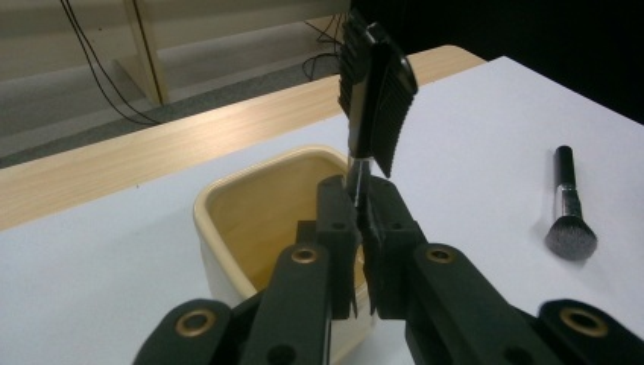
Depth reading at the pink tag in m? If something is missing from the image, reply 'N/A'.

N/A

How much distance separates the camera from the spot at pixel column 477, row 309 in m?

0.056 m

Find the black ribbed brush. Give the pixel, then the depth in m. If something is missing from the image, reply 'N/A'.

column 377, row 98, 0.081 m

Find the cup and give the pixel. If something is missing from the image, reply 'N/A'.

column 228, row 221

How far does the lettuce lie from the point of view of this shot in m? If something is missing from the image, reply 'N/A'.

N/A

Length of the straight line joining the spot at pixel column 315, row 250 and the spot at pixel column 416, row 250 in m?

0.023 m

